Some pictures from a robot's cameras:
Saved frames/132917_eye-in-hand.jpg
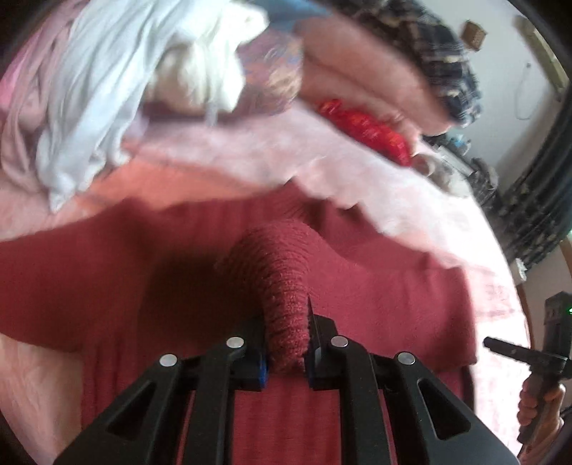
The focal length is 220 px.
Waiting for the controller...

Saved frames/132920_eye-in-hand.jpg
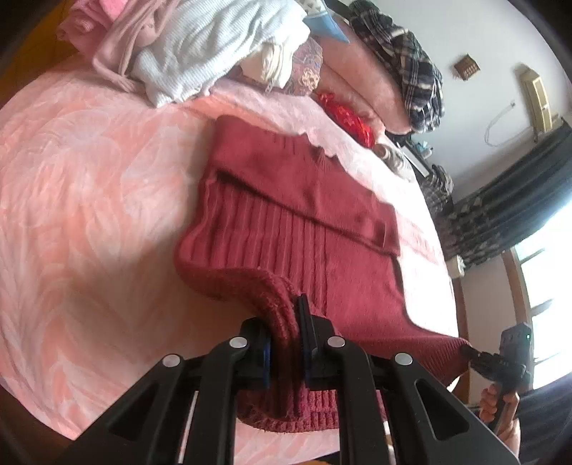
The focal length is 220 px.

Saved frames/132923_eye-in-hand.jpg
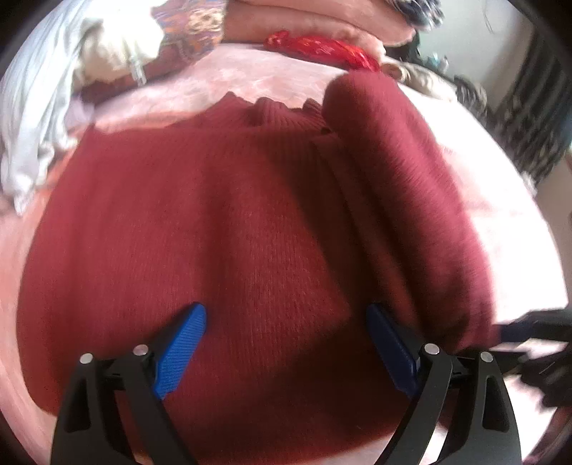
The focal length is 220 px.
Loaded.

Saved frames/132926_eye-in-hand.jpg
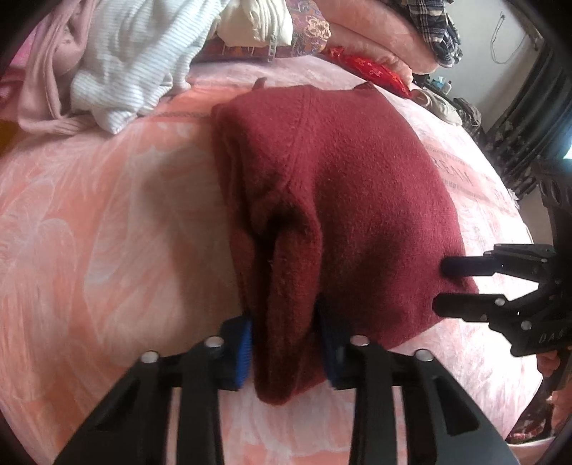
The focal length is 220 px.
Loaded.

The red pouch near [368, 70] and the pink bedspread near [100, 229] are 0.728 meters apart.
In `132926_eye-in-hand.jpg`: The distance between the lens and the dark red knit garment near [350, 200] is 0.140 meters.
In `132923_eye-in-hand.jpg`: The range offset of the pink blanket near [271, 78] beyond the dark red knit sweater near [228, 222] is 0.171 meters.
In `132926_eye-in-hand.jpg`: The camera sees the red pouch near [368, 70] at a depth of 0.469 meters.
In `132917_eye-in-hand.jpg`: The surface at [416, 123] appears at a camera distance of 0.526 meters.
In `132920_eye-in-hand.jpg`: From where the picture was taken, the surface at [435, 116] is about 0.725 meters away.
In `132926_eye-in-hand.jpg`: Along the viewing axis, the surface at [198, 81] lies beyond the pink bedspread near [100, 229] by 0.136 meters.
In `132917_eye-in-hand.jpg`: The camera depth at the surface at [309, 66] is 0.493 meters.
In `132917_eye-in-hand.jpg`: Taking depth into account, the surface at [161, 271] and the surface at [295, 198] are 0.176 meters apart.
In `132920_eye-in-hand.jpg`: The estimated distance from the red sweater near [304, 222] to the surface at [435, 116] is 0.945 meters.
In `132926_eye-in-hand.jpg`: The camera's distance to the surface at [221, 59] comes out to 0.320 meters.
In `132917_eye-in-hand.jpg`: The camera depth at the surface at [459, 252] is 0.349 meters.
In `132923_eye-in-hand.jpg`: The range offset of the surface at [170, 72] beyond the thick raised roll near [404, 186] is 0.182 meters.
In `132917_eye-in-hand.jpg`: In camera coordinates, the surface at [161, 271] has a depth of 0.162 meters.
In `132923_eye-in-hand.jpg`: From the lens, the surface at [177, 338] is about 0.078 meters away.
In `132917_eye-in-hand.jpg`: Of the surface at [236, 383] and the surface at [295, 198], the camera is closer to the surface at [236, 383].
